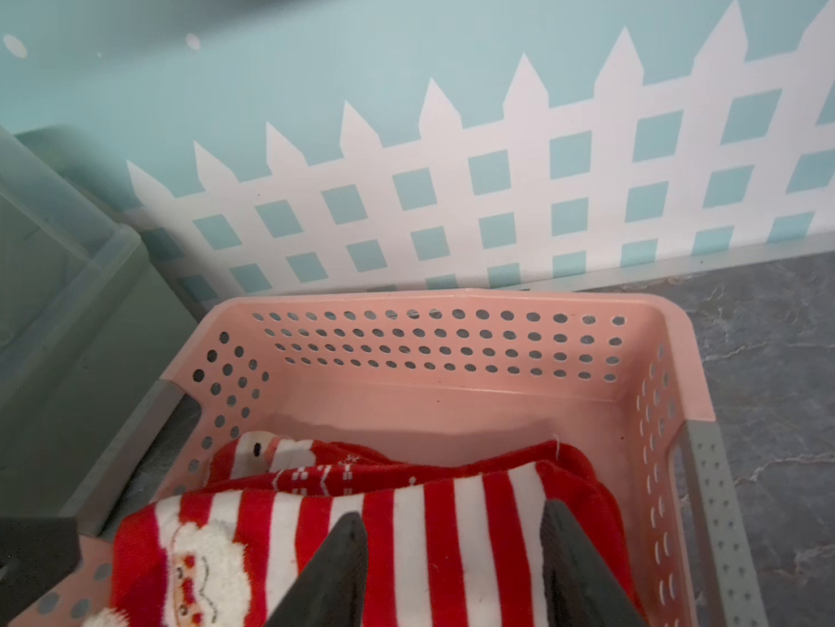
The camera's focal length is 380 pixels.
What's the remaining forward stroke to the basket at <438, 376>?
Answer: I'd say 0.174 m.
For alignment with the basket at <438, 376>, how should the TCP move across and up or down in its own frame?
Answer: It's 0.008 m left and 0.070 m down.
